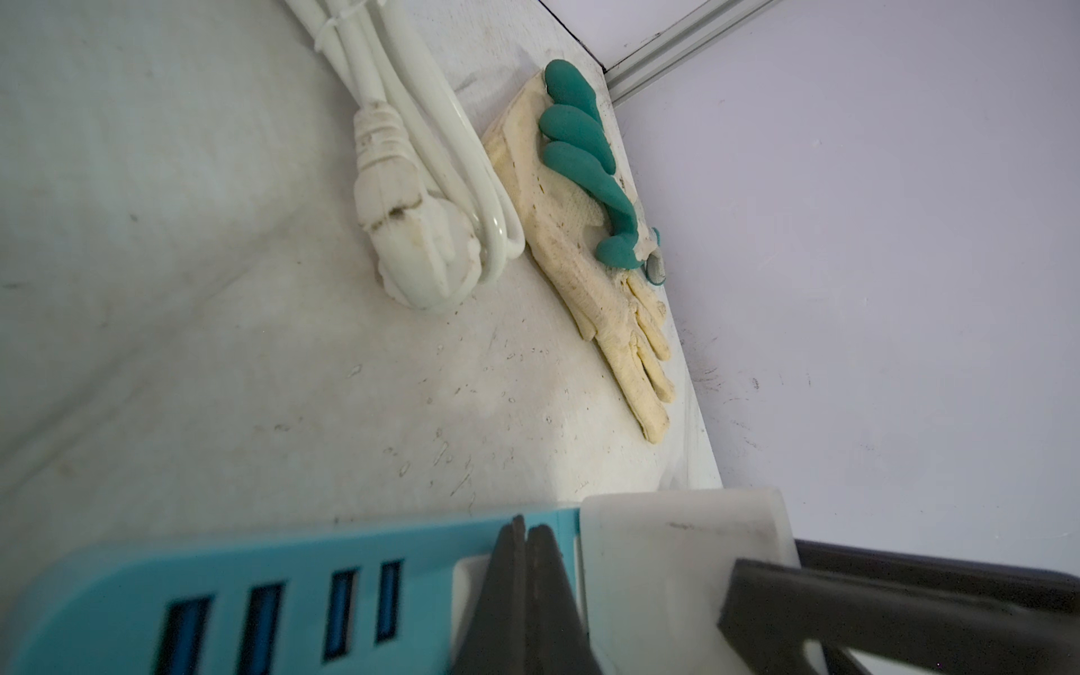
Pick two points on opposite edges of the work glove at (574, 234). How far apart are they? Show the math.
Actual span ≈ 23.8 cm
Opposite edges: (507, 108), (663, 402)
Span in the image = √((663 - 507)² + (402 - 108)²) = 333 px
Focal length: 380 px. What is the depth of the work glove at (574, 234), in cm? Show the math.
Distance = focal length · actual span / span in the image = 380 · 23.8 / 333 = 27.2 cm
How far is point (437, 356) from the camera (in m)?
0.14
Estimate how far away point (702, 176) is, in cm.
46.5
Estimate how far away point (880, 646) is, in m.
0.07
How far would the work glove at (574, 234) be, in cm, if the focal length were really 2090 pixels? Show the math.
Distance = focal length · actual span / span in the image = 2090 · 23.8 / 333 = 149.4 cm
